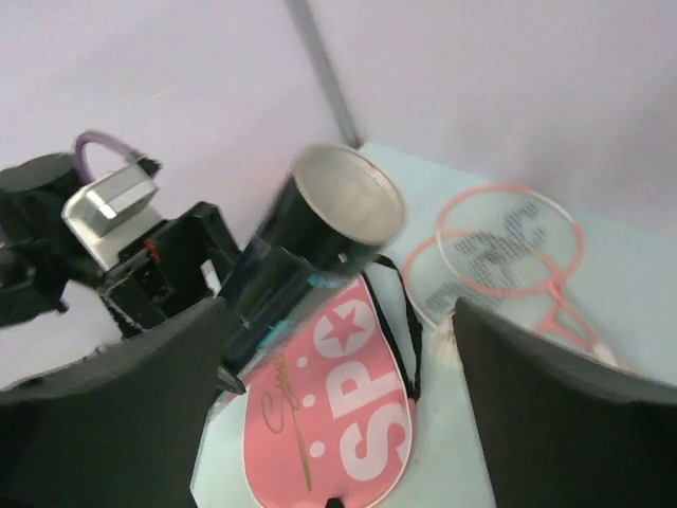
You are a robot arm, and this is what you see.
[request] Need the farther of point (218, 265) and the rackets located at (508, 243) from the camera.
[reply] The rackets located at (508, 243) is the farther one.
[request] Point (516, 440) and point (495, 280): which is further from the camera?
[reply] That would be point (495, 280).
[request] From the camera, how far is point (424, 62)? A rough figure will do.
[reply] Depth: 27 inches.
[request] Pick the nearer of point (323, 73) and point (172, 46).
[reply] It looks like point (172, 46) is nearer.
[request] how far away is point (596, 85) from the camera in this shot
A rough figure will do.
[reply] It's about 20 inches away.
[request] The rackets located at (508, 243) to point (495, 280), how far? A rough figure will do.
[reply] roughly 3 inches
[request] How far are point (218, 265) and point (424, 62) from each other? A rough figure will do.
[reply] They're about 21 inches apart.
